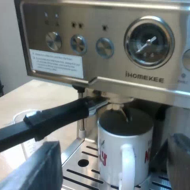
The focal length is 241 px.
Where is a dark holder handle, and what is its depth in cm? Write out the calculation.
Location: (40, 122)
Edges: (33, 112), (42, 138)
Size in the image = √((42 - 33)² + (138 - 112)²) = 28 px
Actual size ≈ 3.1 cm
Depth = focal length · actual size / size in the image = 241 · 3.1 / 28 = 26.7 cm
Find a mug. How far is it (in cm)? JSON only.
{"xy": [125, 146], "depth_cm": 31.7}
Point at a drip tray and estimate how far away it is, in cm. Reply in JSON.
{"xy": [76, 156], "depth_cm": 41.7}
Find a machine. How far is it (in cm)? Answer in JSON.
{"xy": [111, 75], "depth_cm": 25.1}
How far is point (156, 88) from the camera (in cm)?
23.6
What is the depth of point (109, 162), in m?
0.346
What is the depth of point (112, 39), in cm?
23.3
